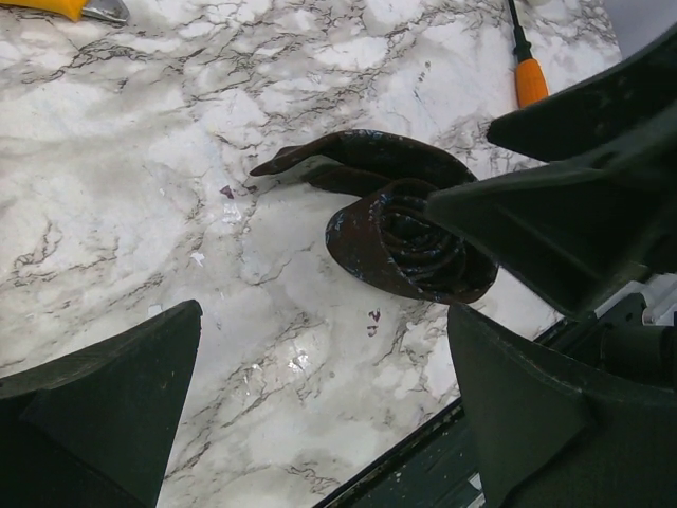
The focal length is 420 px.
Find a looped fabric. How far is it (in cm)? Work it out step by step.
Pixel: (363, 243)
Edge pixels: (325, 136), (481, 296)
Span in pixels = √((481 - 325)² + (296 - 136)²) = 223 px
Real span ≈ 14.6 cm
Distance = focal length · real span / span in pixels = 420 · 14.6 / 223 = 27.5 cm
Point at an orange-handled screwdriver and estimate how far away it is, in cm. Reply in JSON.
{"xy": [530, 82], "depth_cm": 41.9}
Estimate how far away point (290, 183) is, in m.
0.288
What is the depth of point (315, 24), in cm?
31.6
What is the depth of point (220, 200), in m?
0.262
